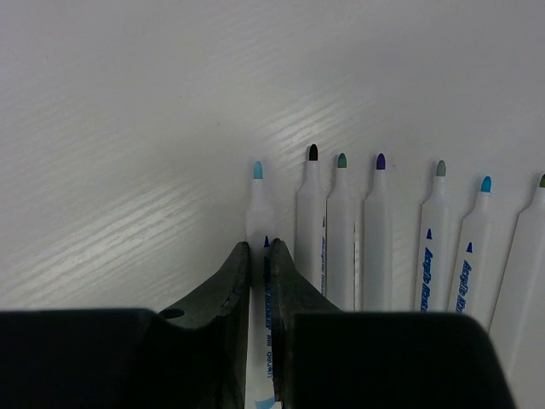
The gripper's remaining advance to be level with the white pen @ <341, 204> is 0.017 meters.
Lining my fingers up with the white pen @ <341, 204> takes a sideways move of 0.036 meters to the right.
